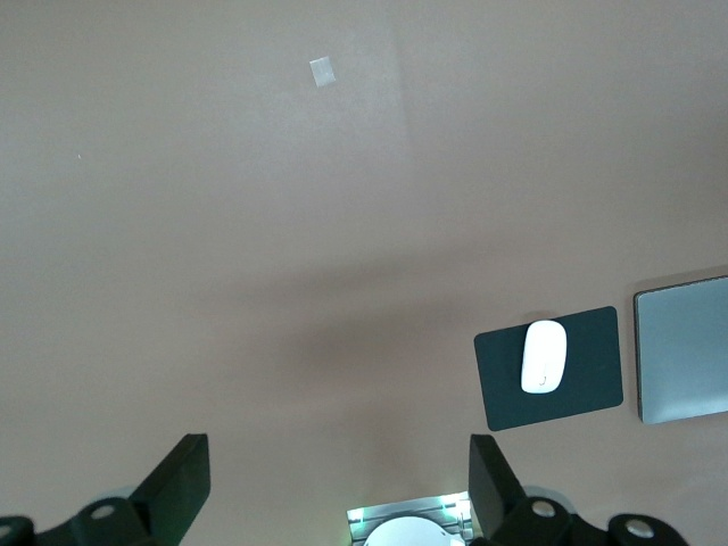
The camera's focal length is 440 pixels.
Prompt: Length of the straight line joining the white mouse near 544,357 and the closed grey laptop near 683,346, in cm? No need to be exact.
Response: My estimate is 21 centimeters.

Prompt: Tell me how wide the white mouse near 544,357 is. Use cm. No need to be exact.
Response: 6 centimeters wide.

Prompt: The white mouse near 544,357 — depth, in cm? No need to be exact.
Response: It's roughly 62 centimeters from the lens.

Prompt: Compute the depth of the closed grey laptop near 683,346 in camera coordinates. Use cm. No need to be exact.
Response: It's roughly 63 centimeters from the lens.

